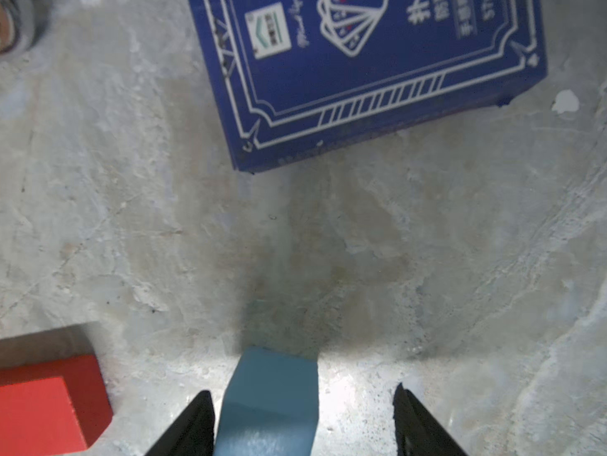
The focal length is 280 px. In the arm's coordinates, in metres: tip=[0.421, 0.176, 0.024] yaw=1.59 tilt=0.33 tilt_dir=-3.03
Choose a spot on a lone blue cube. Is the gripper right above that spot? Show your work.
Lone blue cube: pixel (267, 415)
Going straight down, the gripper lands at: (299, 406)
Gap right in the image ≈ -0.009 m
Gap up in the image ≈ 0.006 m (measured parallel to the ground, though from here the point appears below the landing spot)
Image right, in the arm's axes = (cos(yaw), sin(yaw)) = (cos(1.59), sin(1.59)) = (-0.019, 1.000)
Image up, in the arm's axes = (-sin(yaw), cos(yaw)) = (-1.000, -0.019)
Move = gap right * image right + gap up * image up = -0.009 * (-0.019, 1.000) + 0.006 * (-1.000, -0.019) = (-0.006, -0.009) m
Goal = tip + move = (0.421, 0.176) + (-0.006, -0.009) = (0.415, 0.167) m
Distance to move = sqrt((-0.006)^2 + (-0.009)^2) = 0.011 m
Lined up (within 0.02 m)? 0.011 < 0.02, so yes
